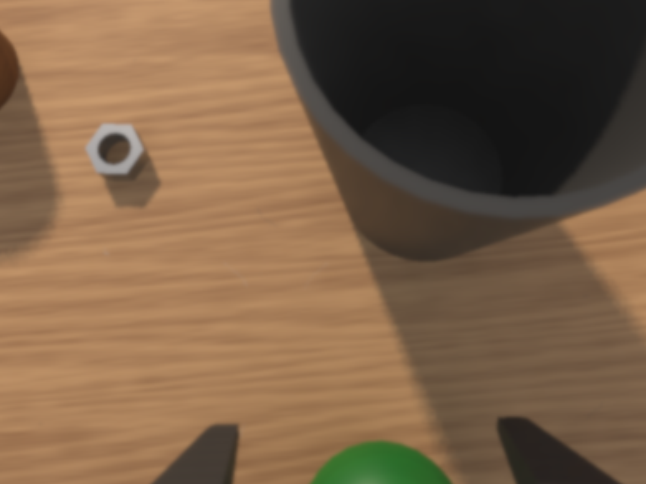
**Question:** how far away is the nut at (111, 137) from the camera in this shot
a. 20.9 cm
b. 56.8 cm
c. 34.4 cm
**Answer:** a.

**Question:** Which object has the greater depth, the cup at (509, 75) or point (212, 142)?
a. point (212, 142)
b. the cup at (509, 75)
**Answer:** a.

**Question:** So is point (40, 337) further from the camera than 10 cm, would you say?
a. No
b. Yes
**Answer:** b.

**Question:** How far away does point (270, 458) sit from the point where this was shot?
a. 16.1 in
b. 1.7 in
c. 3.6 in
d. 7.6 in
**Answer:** d.

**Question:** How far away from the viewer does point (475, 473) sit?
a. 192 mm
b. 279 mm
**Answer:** a.

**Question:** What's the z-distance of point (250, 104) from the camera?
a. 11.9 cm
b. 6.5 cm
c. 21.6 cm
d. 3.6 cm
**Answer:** c.

